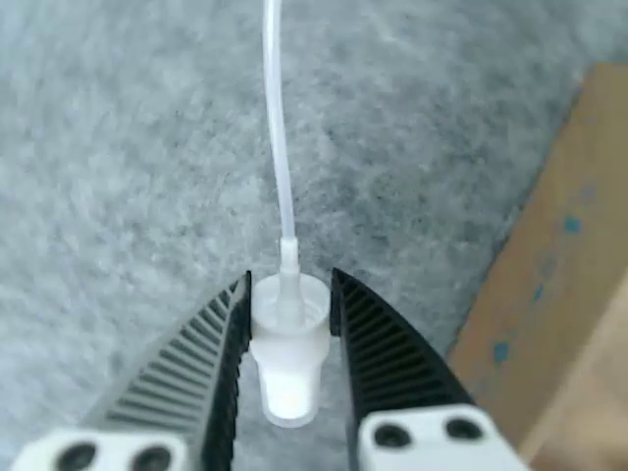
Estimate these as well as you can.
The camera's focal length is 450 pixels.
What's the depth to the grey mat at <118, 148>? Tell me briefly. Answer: About 13.1 centimetres.
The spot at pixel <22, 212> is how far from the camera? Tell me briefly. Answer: I'd say 14.1 centimetres.
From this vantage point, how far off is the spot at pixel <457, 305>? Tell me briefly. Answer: The depth is 16.0 centimetres.
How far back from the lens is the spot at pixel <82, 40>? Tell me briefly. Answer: About 11.9 centimetres from the camera.
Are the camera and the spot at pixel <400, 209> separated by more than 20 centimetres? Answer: No.
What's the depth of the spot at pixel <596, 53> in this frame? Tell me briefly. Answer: The spot at pixel <596, 53> sits about 13.2 centimetres away.
